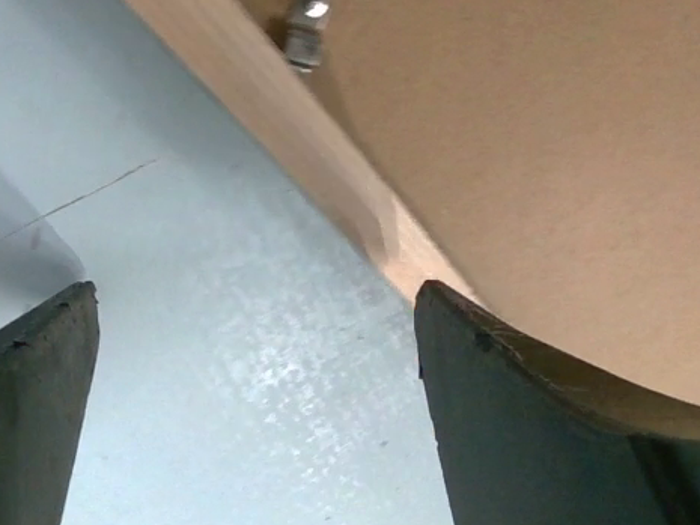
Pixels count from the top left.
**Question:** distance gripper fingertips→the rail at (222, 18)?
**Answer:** The gap is 0.062 meters.

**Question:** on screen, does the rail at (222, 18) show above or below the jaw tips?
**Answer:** In the image, the rail at (222, 18) is above the jaw tips.

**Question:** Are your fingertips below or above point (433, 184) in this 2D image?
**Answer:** In the 2D image, the fingertips are below point (433, 184).

